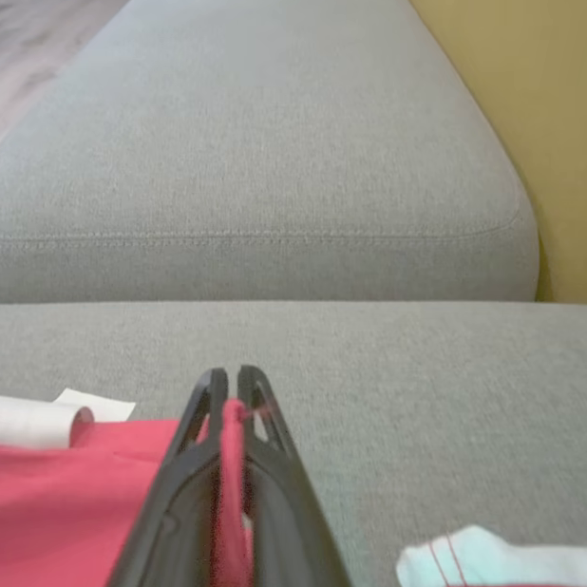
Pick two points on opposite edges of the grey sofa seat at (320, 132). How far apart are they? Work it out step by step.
Actual size: about 49.3 cm
Edges: (9, 134), (492, 131)
Size in pixels = sqrt((492 - 9)^2 + (134 - 131)^2) = 483 px
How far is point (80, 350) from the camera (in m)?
0.260
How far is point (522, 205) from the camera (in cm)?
38.5
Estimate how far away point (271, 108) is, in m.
0.453
